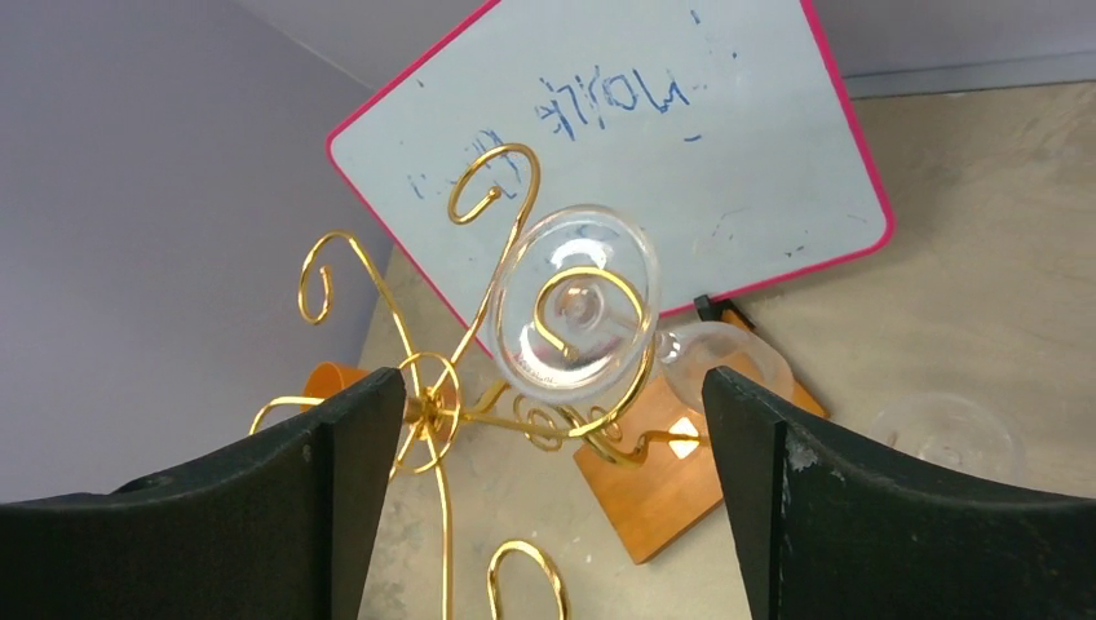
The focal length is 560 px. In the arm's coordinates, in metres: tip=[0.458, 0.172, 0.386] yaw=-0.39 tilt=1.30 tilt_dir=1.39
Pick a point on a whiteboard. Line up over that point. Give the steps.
Whiteboard: pixel (671, 100)
Going straight down, the gripper lands at: (853, 462)
Error right in the image ≈ -0.045 m
Error up in the image ≈ 0.243 m
Image right, in the arm's axes = (cos(yaw), sin(yaw)) = (cos(-0.39), sin(-0.39)) = (0.925, -0.380)
Image up, in the arm's axes = (-sin(yaw), cos(yaw)) = (0.380, 0.925)
Move = error right × image right + error up × image up = -0.045 × (0.925, -0.380) + 0.243 × (0.380, 0.925) = (0.051, 0.242) m
New position = tip + move = (0.458, 0.172) + (0.051, 0.242) = (0.509, 0.414) m
Distance to move = √(0.051² + 0.242²) = 0.247 m
Lined up before moving (within 0.02 m)? 0.247 ≥ 0.02, so no
